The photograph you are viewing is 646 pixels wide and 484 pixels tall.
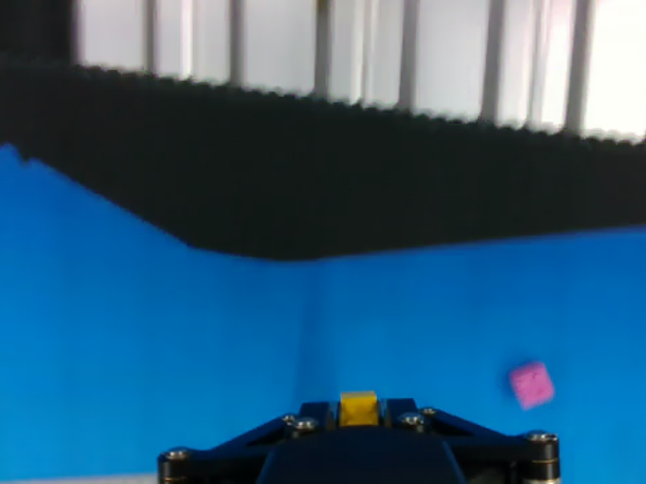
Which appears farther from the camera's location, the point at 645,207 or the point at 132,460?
the point at 132,460

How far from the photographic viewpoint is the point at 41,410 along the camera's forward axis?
0.317 m

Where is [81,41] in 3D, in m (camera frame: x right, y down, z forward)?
(-0.114, -0.095, 0.298)

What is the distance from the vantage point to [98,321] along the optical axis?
0.312 m

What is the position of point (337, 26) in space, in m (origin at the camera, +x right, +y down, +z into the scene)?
(0.007, -0.103, 0.292)

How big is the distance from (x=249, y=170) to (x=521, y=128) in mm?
135

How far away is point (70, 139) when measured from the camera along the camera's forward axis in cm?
30.3

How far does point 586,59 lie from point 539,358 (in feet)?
0.490

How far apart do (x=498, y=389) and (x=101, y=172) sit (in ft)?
0.738

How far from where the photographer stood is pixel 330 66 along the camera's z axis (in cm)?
29.4

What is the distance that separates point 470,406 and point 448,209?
0.335 feet

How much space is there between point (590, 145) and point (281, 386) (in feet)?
0.640

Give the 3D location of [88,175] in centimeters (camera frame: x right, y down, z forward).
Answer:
(-11.3, -3.2, 30.5)

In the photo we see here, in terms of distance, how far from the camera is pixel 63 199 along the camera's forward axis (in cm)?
30.6

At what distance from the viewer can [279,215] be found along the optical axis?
303mm

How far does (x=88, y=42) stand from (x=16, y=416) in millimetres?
189

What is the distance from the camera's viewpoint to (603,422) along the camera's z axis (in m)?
0.305

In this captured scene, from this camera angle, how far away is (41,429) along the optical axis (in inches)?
12.51

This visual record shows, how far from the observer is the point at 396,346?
306 millimetres
